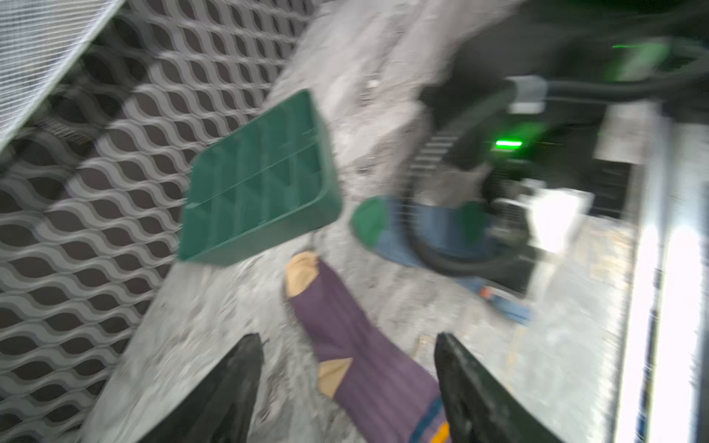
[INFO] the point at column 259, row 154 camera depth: 49.9 centimeters.
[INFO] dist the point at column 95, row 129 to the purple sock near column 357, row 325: 55.7 centimeters.
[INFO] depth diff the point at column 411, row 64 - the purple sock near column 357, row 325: 15.3 centimeters.
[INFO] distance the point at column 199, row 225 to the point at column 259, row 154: 17.0 centimeters.
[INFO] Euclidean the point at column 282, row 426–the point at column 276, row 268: 20.4 centimeters.
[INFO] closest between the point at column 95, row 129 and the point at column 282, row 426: The point at column 282, row 426.
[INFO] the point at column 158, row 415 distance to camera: 42.0 centimeters.
